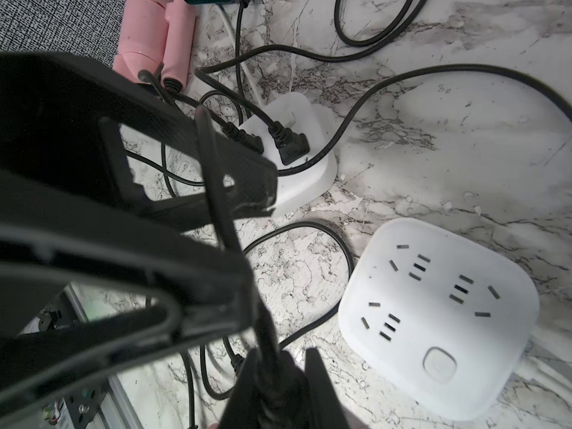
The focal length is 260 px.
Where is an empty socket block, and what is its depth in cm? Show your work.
Location: (435, 315)
Edge pixels: (398, 386), (476, 243)
Span in pixels = sqrt((476 - 398)**2 + (386 - 243)**2) = 163 px
True span ~ 9.7 cm
Depth = focal length * true span / span in pixels = 260 * 9.7 / 163 = 15.5 cm
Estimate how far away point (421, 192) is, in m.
0.208
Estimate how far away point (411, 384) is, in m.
0.162
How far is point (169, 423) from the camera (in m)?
0.280
